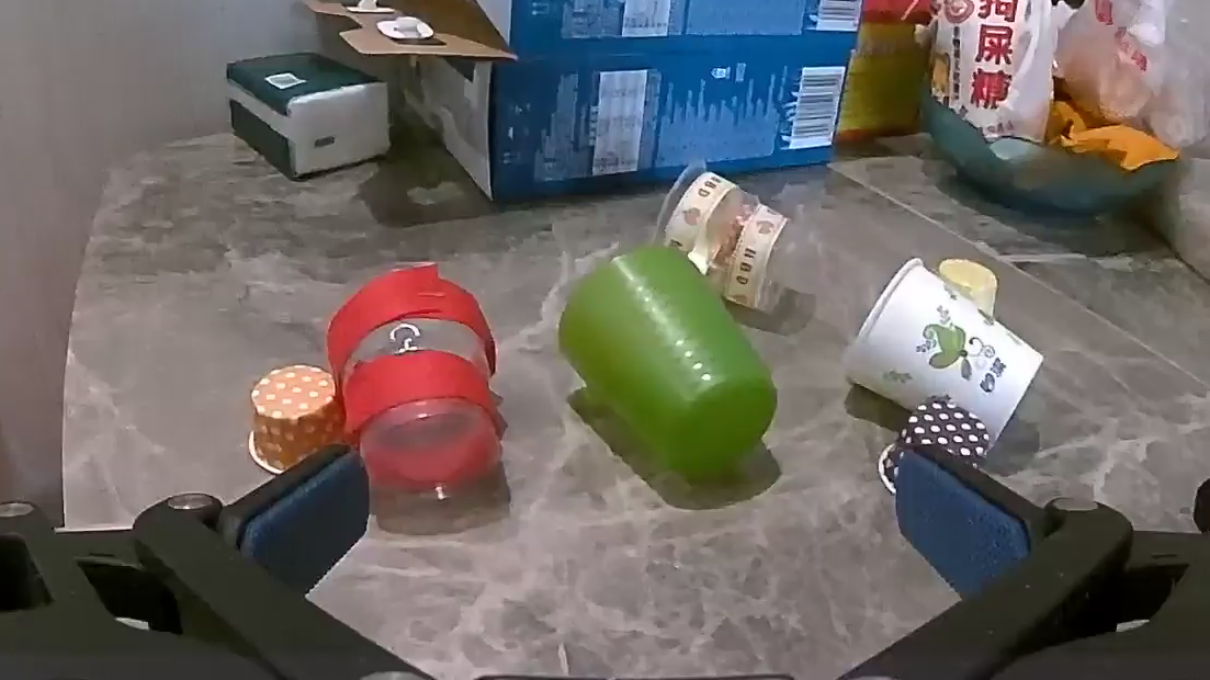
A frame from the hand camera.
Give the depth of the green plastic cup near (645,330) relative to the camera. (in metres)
0.32 m

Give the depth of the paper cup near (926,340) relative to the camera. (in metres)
0.35 m

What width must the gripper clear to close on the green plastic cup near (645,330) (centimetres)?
6 cm

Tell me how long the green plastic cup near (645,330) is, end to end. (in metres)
0.10 m

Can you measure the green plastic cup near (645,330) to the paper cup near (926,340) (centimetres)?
13 cm

